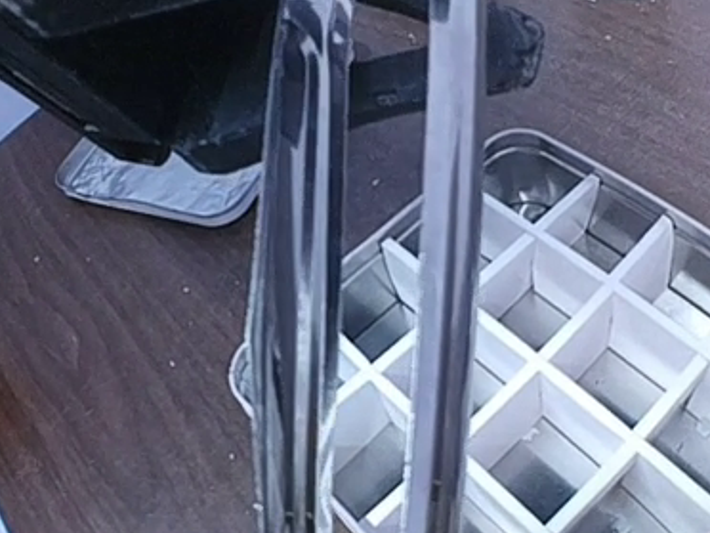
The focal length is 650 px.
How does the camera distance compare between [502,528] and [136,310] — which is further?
[136,310]

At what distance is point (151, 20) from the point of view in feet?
0.39

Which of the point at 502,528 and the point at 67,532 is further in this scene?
the point at 67,532

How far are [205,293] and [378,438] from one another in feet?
0.47

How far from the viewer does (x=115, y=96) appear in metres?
0.11

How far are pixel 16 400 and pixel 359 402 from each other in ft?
0.77

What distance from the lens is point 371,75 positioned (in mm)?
128

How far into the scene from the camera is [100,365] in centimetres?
35.1

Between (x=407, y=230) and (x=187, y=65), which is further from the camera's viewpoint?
(x=407, y=230)

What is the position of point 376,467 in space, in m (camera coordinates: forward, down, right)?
(0.266, 0.085, 0.009)

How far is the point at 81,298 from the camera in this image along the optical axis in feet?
1.27

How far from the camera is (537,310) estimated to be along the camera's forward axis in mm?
276

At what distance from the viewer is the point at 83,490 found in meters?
0.30

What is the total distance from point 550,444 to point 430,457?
0.648ft

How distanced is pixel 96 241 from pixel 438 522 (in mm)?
392

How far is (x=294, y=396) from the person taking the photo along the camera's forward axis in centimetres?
7.7

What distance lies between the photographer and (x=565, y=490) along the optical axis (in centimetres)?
24.1

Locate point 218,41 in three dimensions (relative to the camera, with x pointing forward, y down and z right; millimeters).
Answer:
(137, -50, -30)

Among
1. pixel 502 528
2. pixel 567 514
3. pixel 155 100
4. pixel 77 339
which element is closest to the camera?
pixel 155 100

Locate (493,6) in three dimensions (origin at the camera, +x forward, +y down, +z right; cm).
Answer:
(12.2, -5.2, 2.8)

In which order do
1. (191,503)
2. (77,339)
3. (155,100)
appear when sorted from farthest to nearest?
(77,339), (191,503), (155,100)

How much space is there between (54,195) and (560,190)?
1.215 feet
